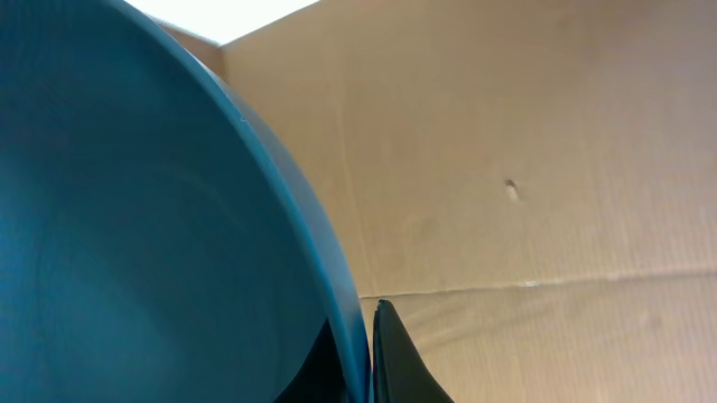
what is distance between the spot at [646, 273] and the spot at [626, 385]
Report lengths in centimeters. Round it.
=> 12 centimeters
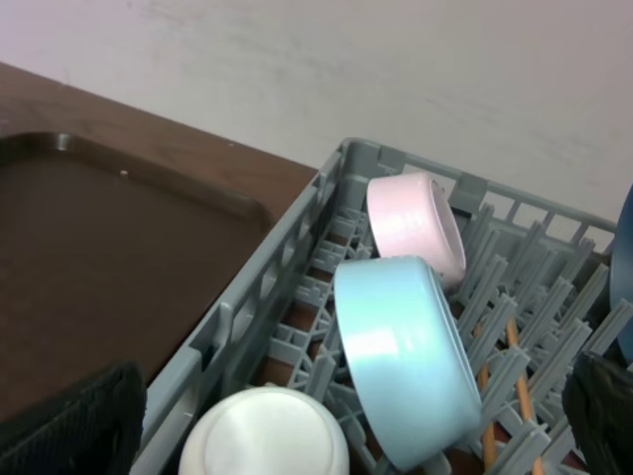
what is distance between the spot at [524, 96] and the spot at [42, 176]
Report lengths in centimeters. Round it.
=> 54 centimeters
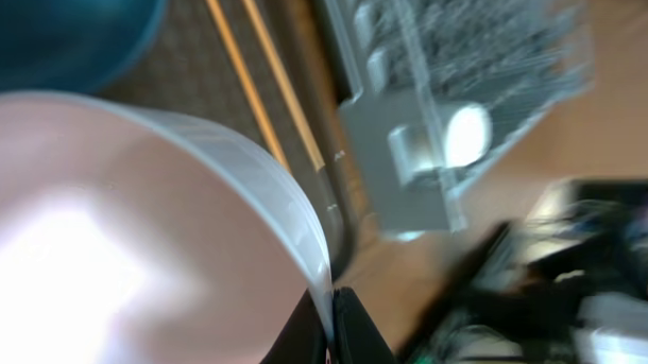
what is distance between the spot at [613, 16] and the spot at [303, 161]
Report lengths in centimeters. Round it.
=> 79 centimeters
